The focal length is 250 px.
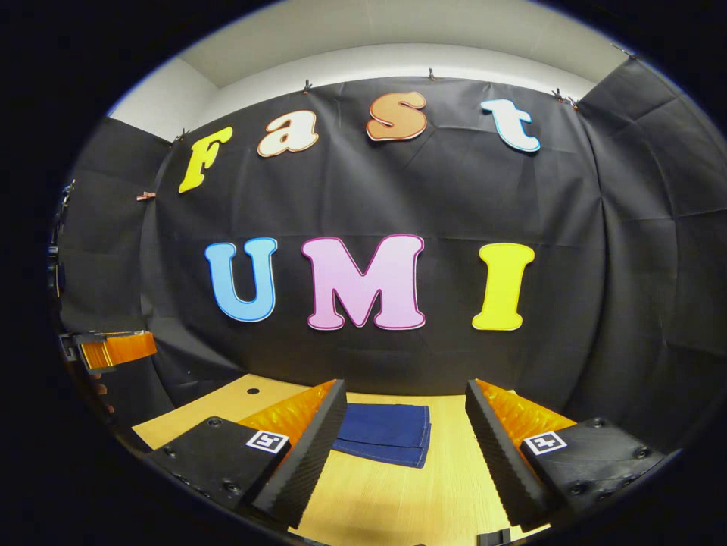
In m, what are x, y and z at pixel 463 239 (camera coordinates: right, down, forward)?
(0.282, -0.112, 0.645)

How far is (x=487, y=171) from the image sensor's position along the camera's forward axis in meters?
0.619

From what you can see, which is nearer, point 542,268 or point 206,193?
point 542,268

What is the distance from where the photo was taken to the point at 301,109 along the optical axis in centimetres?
73.6

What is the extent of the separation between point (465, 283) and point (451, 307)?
0.087 m

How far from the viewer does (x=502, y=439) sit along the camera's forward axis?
0.062 metres

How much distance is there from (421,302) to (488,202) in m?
0.400

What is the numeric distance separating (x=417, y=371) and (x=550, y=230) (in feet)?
2.207

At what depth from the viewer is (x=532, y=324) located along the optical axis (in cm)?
60.8

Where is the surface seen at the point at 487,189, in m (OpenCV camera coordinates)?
(0.363, -0.292, 0.622)

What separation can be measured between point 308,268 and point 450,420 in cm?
68.7

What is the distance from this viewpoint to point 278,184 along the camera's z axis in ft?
2.479

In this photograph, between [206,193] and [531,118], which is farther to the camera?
[206,193]

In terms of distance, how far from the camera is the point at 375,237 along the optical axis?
0.691 meters

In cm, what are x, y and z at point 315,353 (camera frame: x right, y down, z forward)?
(-17.1, 30.8, 77.7)

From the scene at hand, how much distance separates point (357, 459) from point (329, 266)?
612 millimetres

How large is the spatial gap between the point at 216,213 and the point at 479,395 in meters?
1.032

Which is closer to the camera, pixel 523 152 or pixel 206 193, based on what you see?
pixel 523 152

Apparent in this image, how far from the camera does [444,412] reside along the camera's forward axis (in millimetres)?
620

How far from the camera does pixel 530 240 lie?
601mm

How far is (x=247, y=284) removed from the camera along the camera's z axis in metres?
0.803
